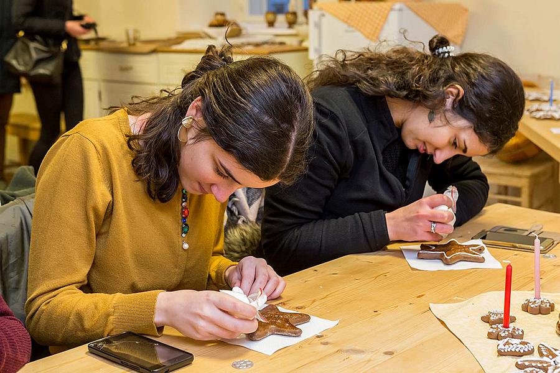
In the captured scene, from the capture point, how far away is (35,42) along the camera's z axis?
362cm

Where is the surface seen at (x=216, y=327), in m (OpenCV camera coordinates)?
(-0.10, 0.22, 1.10)

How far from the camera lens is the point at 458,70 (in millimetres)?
1739

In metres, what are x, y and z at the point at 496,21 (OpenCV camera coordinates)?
(1.36, -1.04, 4.34)

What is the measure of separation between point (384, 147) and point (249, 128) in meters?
0.74

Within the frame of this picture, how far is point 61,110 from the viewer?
12.7ft

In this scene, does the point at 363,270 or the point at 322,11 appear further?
the point at 322,11

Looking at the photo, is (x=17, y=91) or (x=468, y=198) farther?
(x=17, y=91)

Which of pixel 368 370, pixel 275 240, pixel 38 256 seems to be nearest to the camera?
pixel 368 370

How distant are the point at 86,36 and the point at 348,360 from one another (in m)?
5.65

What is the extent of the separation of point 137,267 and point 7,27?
2846 mm

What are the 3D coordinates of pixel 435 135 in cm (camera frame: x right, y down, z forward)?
(39, -13, 173)

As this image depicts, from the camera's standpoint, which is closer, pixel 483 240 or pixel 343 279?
pixel 343 279

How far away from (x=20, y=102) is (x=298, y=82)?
6.00 m

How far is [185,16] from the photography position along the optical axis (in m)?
5.49

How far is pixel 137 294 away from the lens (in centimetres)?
120

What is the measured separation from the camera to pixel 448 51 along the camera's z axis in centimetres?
185

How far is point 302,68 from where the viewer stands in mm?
4742

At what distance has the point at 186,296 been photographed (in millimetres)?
1147

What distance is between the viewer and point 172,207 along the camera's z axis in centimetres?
140

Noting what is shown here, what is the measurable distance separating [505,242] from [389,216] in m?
0.30

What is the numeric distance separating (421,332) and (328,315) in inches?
6.7

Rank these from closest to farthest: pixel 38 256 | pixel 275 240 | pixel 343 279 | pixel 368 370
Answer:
pixel 368 370 → pixel 38 256 → pixel 343 279 → pixel 275 240
